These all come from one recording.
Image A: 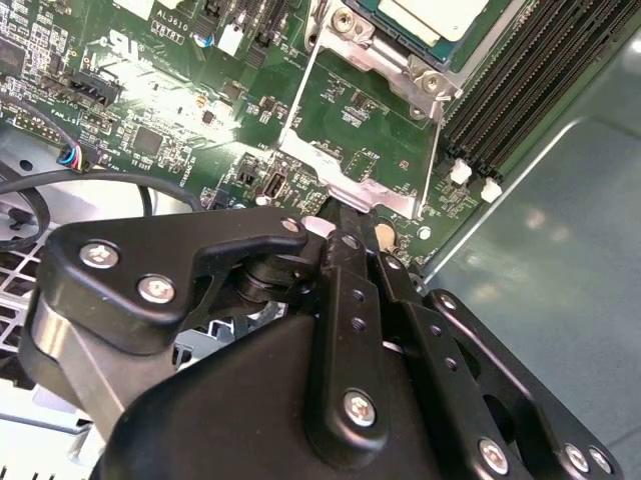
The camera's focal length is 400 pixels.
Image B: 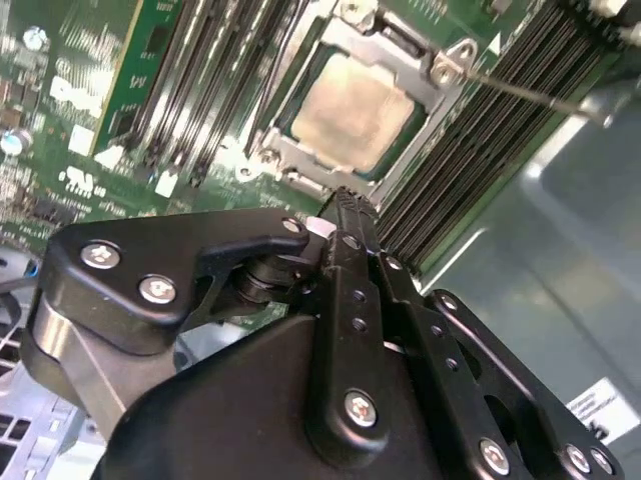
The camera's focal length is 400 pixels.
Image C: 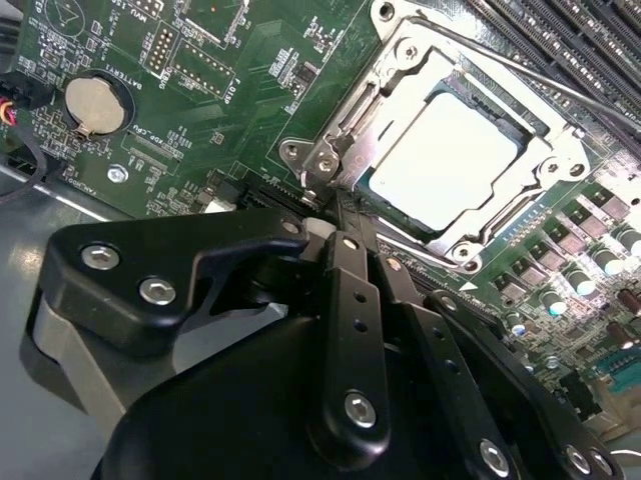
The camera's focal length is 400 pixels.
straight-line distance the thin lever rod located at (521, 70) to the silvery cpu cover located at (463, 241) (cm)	6.7
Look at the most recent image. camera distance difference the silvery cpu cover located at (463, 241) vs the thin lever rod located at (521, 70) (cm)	3.3
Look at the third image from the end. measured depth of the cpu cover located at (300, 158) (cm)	18.8
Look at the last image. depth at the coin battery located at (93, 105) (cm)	13.6
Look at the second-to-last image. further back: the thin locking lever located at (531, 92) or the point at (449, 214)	point at (449, 214)
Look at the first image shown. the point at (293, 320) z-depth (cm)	8.4
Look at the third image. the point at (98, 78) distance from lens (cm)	13.1
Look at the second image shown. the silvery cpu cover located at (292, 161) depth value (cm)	18.0
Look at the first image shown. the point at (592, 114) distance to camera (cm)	17.6
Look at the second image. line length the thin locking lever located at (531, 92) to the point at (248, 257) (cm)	15.2
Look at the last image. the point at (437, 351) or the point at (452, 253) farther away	point at (452, 253)
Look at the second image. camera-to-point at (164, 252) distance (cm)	7.9
